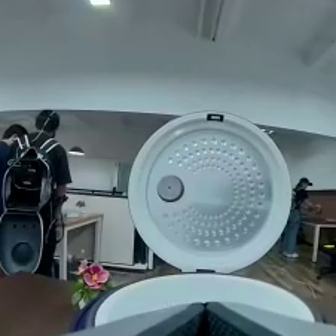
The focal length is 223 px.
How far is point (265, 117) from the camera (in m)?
3.349
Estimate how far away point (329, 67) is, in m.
2.703
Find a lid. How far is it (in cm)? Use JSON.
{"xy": [208, 183], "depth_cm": 37.2}
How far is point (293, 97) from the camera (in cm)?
337.1
